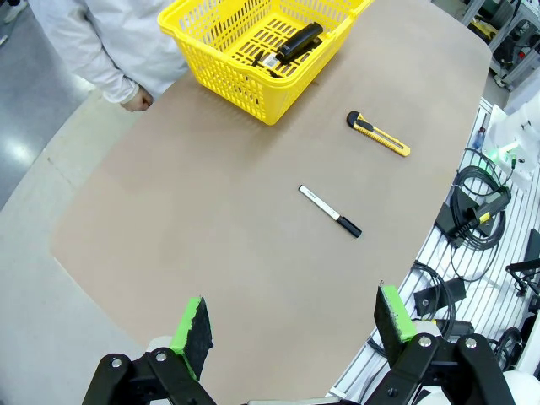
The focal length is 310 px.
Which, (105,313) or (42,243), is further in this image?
(42,243)

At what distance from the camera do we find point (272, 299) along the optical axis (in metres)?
0.493

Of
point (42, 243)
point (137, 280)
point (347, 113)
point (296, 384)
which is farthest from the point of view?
point (42, 243)

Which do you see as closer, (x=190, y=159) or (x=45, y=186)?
(x=190, y=159)

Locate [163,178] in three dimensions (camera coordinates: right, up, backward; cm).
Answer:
(-19.2, 5.0, -53.5)

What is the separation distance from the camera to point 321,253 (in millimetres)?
515

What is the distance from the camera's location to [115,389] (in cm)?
8.2

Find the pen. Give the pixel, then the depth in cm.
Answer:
[321, 204], 53.0 cm

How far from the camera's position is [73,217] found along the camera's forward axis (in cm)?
50.8

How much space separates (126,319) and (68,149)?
141.9 cm

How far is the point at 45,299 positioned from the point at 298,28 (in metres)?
1.635

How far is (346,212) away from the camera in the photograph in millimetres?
536

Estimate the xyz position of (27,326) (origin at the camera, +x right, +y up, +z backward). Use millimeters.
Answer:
(-1298, -646, -1183)

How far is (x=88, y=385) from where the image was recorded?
44.55 inches

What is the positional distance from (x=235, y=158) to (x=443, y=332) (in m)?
0.604

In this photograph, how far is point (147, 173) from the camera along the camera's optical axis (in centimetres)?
53.6

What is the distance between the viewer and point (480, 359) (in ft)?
0.252

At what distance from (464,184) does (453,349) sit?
79.6cm
